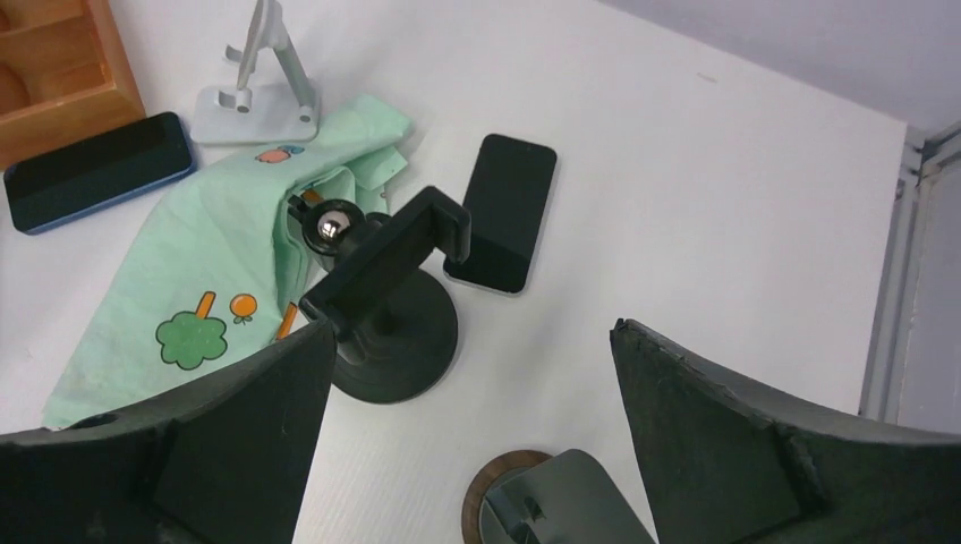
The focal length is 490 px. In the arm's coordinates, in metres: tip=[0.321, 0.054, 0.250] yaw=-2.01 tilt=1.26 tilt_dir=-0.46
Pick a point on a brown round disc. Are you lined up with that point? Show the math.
Brown round disc: pixel (511, 459)
Where the gripper would land, going straight down: (454, 411)
Offset right in the picture ≈ 0.043 m
Offset up in the picture ≈ -0.034 m
Picture right, in the arm's axes = (cos(yaw), sin(yaw)) = (cos(-2.01), sin(-2.01)) = (-0.425, -0.905)
Picture up, in the arm's axes = (-sin(yaw), cos(yaw)) = (0.905, -0.425)
Move = offset right · picture right + offset up · picture up = 0.043 · (-0.425, -0.905) + (-0.034) · (0.905, -0.425) = (-0.049, -0.024) m
Goal = tip + move = (0.321, 0.054) + (-0.049, -0.024) = (0.272, 0.030) m
Length of the move = √((-0.049)² + (-0.024)²) = 0.055 m
Lined up (within 0.02 m)? 0.055 ≥ 0.02, so no
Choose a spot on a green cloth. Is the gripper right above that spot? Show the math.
Green cloth: pixel (211, 274)
Where the gripper would land, going straight down: (454, 411)
Offset right in the picture ≈ -0.196 m
Offset up in the picture ≈ 0.102 m
Picture right, in the arm's axes = (cos(yaw), sin(yaw)) = (cos(-2.01), sin(-2.01)) = (-0.425, -0.905)
Picture up, in the arm's axes = (-sin(yaw), cos(yaw)) = (0.905, -0.425)
Move = offset right · picture right + offset up · picture up = -0.196 · (-0.425, -0.905) + 0.102 · (0.905, -0.425) = (0.176, 0.134) m
Goal = tip + move = (0.321, 0.054) + (0.176, 0.134) = (0.497, 0.188) m
Length of the move = √(0.176² + 0.134²) = 0.221 m
Lined up (within 0.02 m)? 0.221 ≥ 0.02, so no
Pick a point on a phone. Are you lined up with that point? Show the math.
Phone: pixel (91, 175)
Where the gripper would land, going straight down: (454, 411)
Offset right in the picture ≈ -0.315 m
Offset up in the picture ≈ 0.191 m
Picture right, in the arm's axes = (cos(yaw), sin(yaw)) = (cos(-2.01), sin(-2.01)) = (-0.425, -0.905)
Picture up, in the arm's axes = (-sin(yaw), cos(yaw)) = (0.905, -0.425)
Move = offset right · picture right + offset up · picture up = -0.315 · (-0.425, -0.905) + 0.191 · (0.905, -0.425) = (0.307, 0.204) m
Goal = tip + move = (0.321, 0.054) + (0.307, 0.204) = (0.628, 0.258) m
Length of the move = √(0.307² + 0.204²) = 0.369 m
Lined up (within 0.02 m)? 0.369 ≥ 0.02, so no
